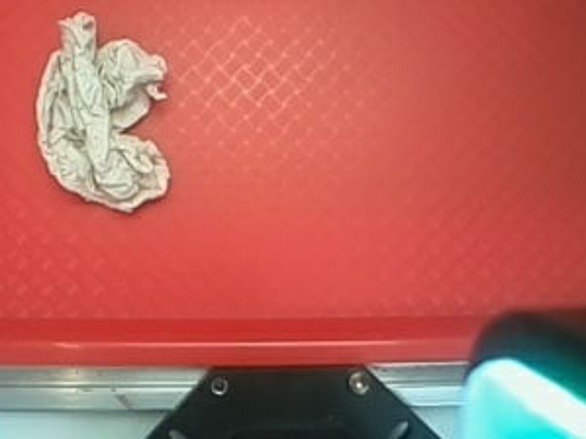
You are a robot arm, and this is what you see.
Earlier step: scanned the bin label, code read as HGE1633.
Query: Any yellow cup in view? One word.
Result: No
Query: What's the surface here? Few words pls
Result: Red textured plastic tray
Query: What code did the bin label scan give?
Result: The bin label code was HGE1633.
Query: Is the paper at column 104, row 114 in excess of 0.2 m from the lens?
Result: yep
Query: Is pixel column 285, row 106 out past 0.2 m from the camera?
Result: yep
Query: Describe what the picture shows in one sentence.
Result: A crumpled piece of off-white paper lies at the upper left of a red textured tray, with a black bracket with screws and a glowing teal object along the bottom edge.
